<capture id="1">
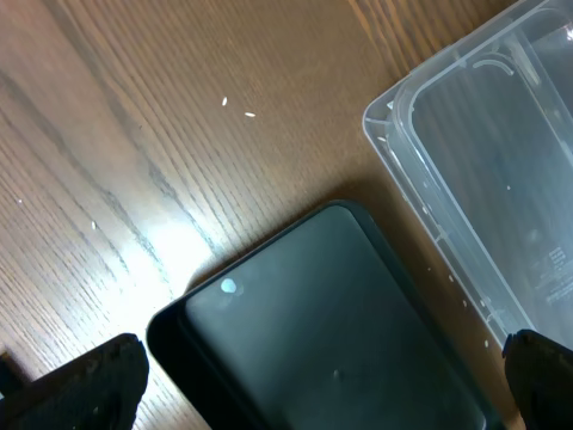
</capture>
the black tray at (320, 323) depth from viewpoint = 12.8 in
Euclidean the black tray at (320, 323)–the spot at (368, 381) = 2.7 in
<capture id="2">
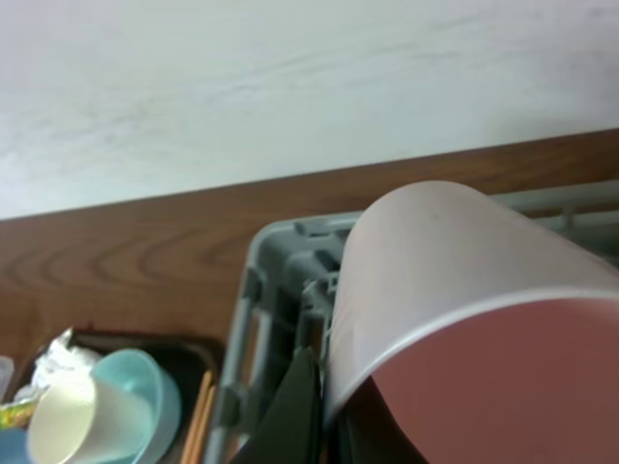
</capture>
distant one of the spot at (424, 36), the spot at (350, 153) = the spot at (350, 153)
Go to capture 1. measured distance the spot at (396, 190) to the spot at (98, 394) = 10.4 in
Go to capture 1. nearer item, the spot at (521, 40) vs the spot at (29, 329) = the spot at (521, 40)
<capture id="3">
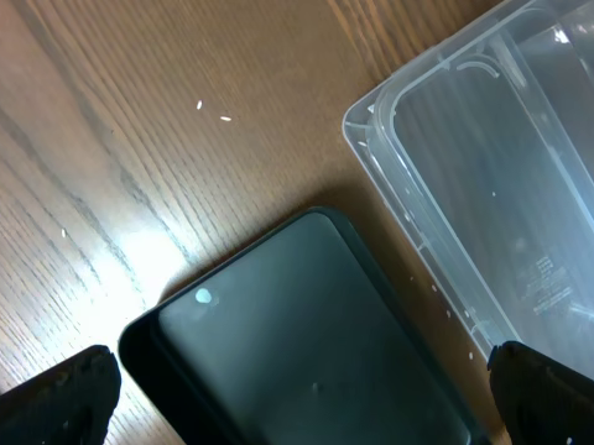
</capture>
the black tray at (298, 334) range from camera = 12.9 in
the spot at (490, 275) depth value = 12.7 in
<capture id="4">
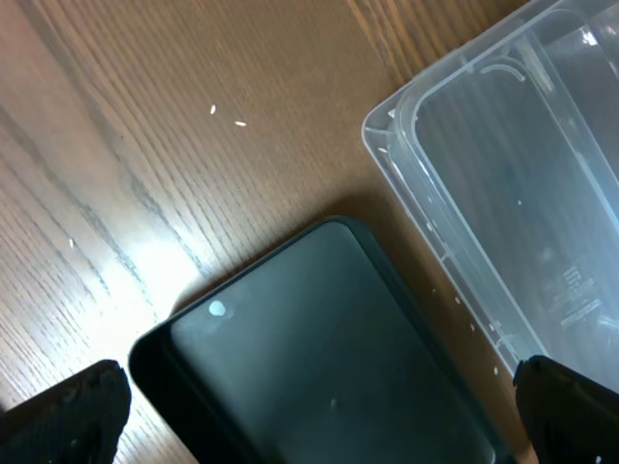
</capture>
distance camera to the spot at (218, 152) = 11.9 in
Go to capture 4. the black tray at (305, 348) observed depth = 12.8 in
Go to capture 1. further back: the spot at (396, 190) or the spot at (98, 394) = the spot at (396, 190)
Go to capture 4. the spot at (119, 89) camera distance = 11.6 in
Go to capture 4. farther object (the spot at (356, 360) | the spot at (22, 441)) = the spot at (356, 360)
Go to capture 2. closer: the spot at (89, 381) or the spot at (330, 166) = the spot at (89, 381)
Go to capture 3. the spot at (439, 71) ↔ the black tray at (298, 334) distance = 9.1 in
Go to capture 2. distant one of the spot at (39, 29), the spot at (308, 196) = the spot at (308, 196)
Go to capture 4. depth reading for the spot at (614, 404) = 2.7 in
